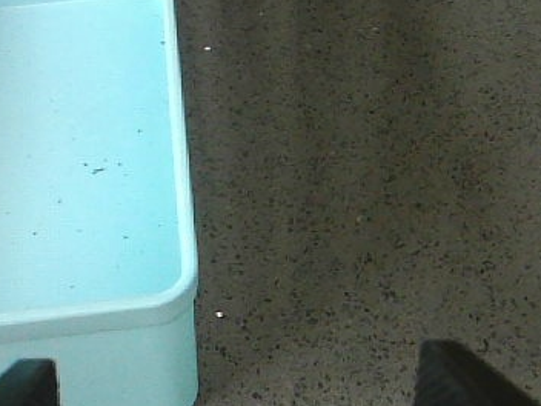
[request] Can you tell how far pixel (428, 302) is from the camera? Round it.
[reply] Approximately 0.34 meters
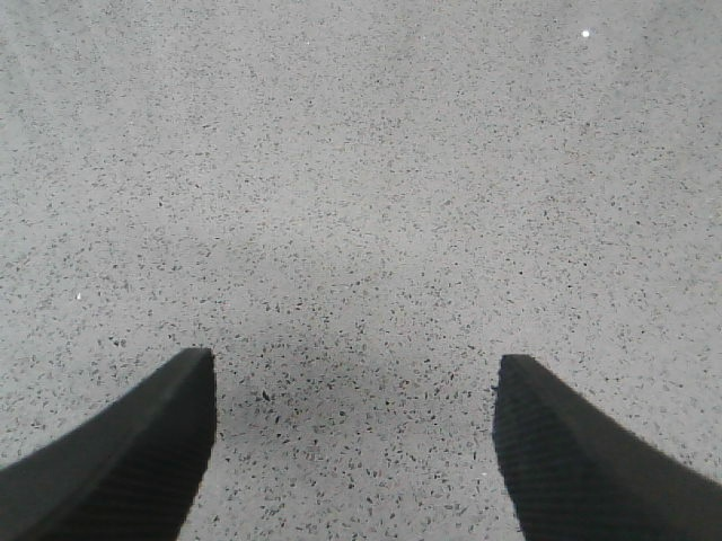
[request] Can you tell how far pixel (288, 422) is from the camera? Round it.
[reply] Approximately 0.28 meters
